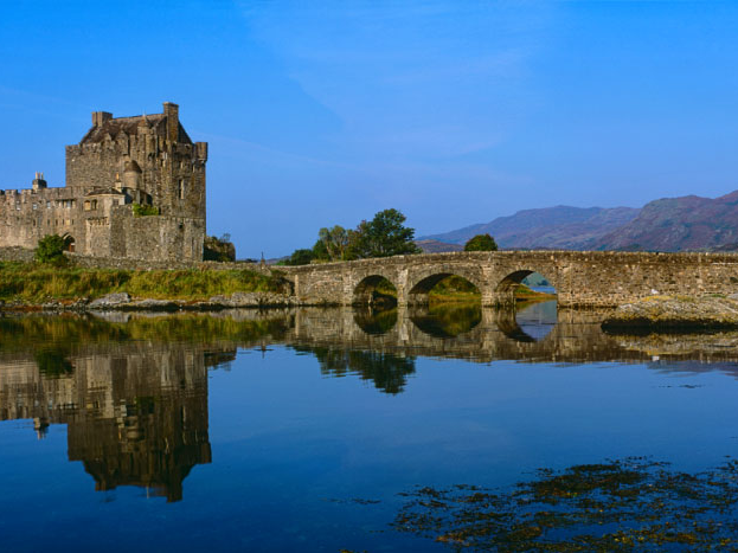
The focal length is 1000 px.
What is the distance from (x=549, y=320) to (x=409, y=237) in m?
38.6

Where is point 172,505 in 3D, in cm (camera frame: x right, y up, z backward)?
(-172, -200, -874)

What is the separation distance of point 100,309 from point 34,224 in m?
15.0

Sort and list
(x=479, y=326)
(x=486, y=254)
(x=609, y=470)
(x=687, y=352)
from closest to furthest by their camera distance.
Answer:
(x=609, y=470) → (x=687, y=352) → (x=479, y=326) → (x=486, y=254)

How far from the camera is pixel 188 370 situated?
2015 centimetres

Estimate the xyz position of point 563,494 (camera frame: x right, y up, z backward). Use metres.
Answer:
(1.70, -1.91, -8.69)

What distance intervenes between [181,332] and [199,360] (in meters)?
10.4

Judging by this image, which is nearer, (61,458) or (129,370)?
(61,458)

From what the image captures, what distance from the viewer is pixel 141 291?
2243 inches

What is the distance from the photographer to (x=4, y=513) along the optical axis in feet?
27.9

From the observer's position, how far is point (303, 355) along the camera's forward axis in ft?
78.8

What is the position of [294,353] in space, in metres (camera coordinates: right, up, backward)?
(-1.85, -1.91, -24.70)

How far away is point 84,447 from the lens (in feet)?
38.0

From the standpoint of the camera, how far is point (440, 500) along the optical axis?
868cm

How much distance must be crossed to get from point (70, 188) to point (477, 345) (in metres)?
45.2

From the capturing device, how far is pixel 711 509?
7994mm

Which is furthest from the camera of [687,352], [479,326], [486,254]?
[486,254]

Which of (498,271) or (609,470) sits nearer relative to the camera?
(609,470)

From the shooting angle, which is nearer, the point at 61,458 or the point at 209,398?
the point at 61,458

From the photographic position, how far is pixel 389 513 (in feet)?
27.2

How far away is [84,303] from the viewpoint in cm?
5548

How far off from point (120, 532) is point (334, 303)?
48824 millimetres

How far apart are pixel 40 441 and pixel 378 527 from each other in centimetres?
578
